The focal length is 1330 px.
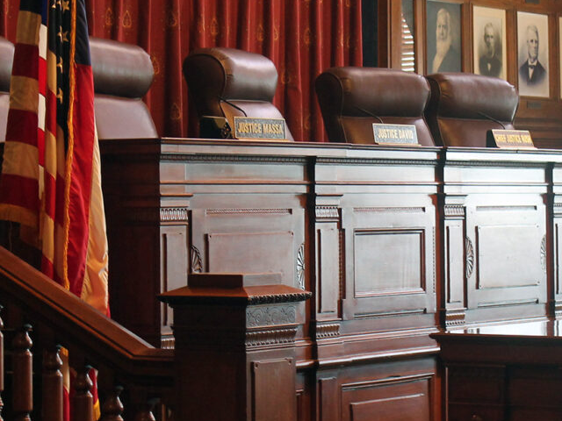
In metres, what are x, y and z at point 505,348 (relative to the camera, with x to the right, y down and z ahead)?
(0.62, 0.38, 3.67)

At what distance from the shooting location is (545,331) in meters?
3.68

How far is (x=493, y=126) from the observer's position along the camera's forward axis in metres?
7.42

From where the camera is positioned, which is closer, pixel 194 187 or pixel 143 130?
pixel 194 187

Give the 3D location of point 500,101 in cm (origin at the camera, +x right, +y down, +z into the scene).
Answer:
(124, -62, 745)

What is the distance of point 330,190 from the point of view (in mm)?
5043

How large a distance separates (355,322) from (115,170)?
3.85ft

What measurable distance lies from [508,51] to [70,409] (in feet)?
20.9

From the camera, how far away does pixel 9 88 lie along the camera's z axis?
508cm

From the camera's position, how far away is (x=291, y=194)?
4.93 meters

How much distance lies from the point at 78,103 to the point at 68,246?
0.50 meters

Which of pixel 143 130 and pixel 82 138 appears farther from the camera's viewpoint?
pixel 143 130

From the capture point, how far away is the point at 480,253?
562cm

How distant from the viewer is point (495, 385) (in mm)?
3689

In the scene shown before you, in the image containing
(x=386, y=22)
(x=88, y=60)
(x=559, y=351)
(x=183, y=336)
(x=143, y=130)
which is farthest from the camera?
(x=386, y=22)

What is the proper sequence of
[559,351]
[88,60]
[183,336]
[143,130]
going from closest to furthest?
[183,336] < [559,351] < [88,60] < [143,130]

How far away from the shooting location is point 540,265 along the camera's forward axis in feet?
19.4

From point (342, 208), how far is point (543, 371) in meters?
1.62

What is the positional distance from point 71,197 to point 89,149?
8.0 inches

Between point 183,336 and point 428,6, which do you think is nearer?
point 183,336

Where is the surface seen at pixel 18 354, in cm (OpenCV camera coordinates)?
(-64, 35, 327)

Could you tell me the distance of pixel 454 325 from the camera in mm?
5473

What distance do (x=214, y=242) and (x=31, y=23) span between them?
97 centimetres
